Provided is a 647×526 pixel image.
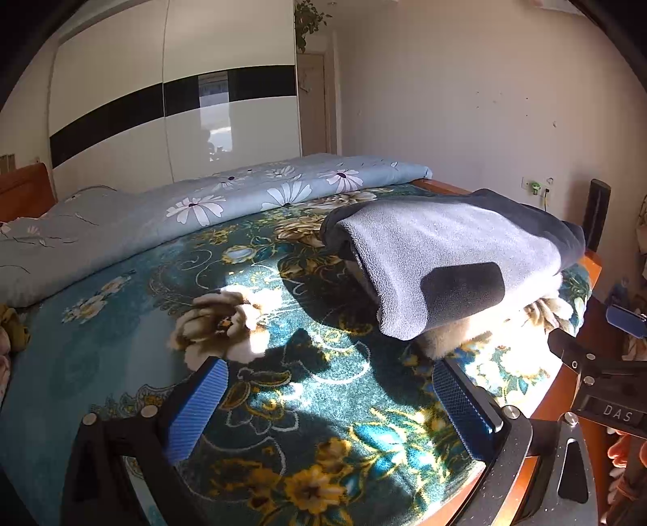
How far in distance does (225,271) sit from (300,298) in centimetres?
16.8

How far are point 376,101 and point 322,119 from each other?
3.730 feet

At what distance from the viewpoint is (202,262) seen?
1.465 ft

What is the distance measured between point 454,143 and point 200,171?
204.9 cm

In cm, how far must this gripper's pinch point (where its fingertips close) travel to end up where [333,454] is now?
10.8

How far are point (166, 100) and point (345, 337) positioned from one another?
1981 mm

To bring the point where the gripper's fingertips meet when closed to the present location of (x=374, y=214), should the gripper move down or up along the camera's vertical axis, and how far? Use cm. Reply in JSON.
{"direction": "up", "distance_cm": 9.8}

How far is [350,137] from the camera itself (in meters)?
2.961

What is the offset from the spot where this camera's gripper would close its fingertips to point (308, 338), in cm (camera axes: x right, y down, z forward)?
(-2.1, 2.5, 14.0)

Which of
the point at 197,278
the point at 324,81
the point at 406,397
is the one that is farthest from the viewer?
the point at 324,81

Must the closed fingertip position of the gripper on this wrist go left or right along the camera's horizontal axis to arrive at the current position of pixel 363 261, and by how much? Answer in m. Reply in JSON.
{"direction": "right", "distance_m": 0.027}

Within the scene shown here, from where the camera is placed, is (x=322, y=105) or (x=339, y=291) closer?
(x=339, y=291)

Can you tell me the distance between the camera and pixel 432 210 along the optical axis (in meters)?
0.248

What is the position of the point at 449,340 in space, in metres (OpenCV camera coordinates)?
(0.123, 0.055, 0.223)

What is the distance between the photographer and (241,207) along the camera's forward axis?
0.626 metres

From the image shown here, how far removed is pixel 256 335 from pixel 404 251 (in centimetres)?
19.0

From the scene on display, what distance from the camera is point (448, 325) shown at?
0.211 metres

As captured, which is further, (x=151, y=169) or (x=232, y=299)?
(x=151, y=169)

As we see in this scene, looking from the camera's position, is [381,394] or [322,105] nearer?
[381,394]

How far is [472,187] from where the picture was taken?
1.663 m

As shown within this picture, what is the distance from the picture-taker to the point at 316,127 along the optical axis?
314.6 cm

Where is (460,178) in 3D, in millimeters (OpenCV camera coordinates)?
(1125, -901, 1738)

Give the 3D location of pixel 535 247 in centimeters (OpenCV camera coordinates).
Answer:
(25.2, -4.6, 22.0)

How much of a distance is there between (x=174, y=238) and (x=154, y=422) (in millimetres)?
637

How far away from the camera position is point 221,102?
52.32 inches

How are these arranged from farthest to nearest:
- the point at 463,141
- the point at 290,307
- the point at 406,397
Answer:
the point at 463,141, the point at 290,307, the point at 406,397

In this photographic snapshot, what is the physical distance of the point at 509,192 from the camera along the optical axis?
4.498 ft
